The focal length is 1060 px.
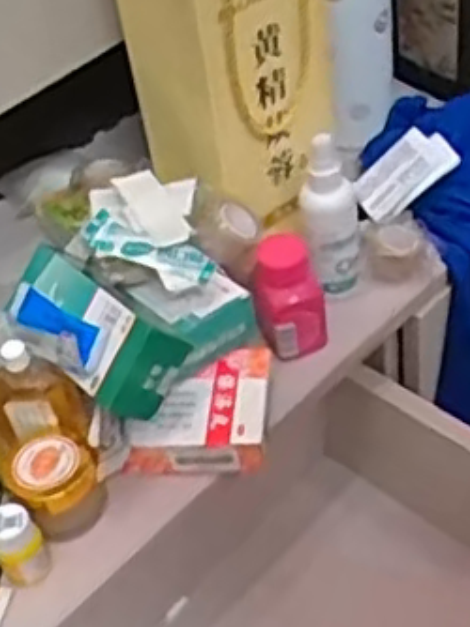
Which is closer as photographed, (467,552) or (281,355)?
(281,355)

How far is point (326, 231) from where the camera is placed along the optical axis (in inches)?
28.45

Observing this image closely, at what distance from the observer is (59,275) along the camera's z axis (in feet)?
2.31

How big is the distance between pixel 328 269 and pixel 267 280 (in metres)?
0.06

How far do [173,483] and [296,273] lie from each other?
15.7 cm

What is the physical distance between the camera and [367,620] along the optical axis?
742 millimetres

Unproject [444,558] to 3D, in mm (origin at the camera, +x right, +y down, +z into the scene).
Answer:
(161, 189, 810)

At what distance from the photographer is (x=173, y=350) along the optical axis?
2.068 ft

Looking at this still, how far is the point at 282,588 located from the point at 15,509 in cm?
24.9

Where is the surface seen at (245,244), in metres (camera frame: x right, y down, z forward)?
(0.007, -0.046, 0.701)

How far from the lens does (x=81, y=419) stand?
2.214 feet

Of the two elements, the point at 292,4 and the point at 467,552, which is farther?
the point at 467,552

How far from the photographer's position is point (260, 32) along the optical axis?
27.21 inches

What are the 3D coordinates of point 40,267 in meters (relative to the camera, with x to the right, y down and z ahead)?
(-0.128, -0.030, 0.704)

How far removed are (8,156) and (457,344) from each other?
17.49 inches

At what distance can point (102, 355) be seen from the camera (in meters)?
0.63

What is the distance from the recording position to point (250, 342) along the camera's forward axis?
704 mm

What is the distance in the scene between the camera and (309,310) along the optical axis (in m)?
0.71

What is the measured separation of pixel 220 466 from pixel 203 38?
0.27 m

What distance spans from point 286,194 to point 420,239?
103mm
